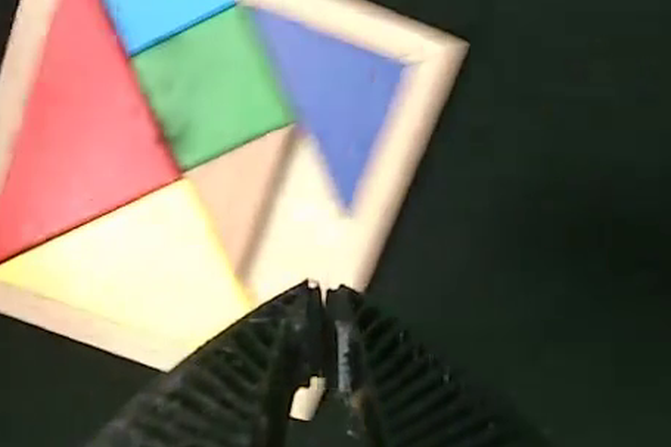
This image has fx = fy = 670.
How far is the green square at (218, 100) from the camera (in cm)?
19.1
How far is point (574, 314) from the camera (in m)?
0.208
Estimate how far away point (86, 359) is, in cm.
21.3
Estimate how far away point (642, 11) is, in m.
0.192
